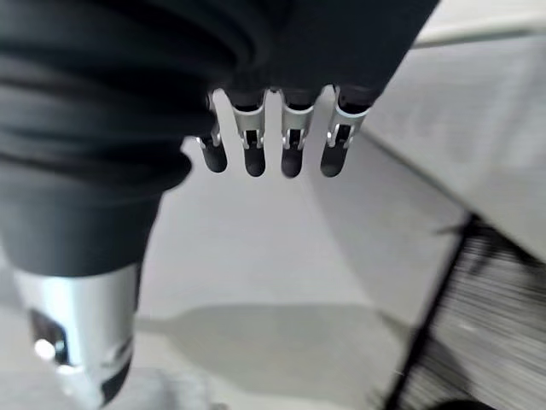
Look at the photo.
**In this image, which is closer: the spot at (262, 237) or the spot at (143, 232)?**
Should be the spot at (143, 232).

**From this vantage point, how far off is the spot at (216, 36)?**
Roughly 60 millimetres.

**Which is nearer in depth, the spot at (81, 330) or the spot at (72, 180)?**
The spot at (72, 180) is closer.

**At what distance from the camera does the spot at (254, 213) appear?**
About 496 millimetres.

